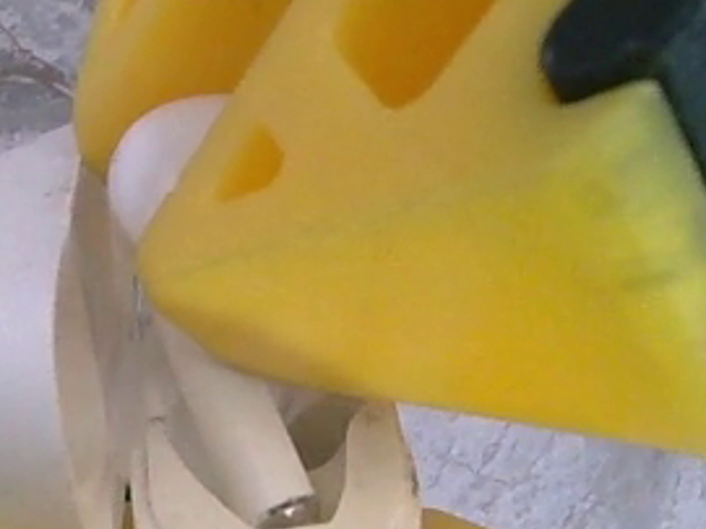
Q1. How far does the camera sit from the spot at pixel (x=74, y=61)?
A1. 14.5 inches

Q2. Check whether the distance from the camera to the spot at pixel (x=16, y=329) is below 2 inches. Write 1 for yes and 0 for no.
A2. 0

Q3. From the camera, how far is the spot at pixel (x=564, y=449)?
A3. 11.8 inches

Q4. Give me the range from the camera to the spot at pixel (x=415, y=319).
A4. 2.2 inches

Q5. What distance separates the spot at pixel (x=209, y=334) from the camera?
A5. 2.6 inches

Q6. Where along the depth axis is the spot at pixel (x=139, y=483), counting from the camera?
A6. 2.8 inches

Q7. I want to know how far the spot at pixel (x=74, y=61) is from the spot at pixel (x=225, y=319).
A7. 12.9 inches

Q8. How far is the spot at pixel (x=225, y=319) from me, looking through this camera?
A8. 2.5 inches

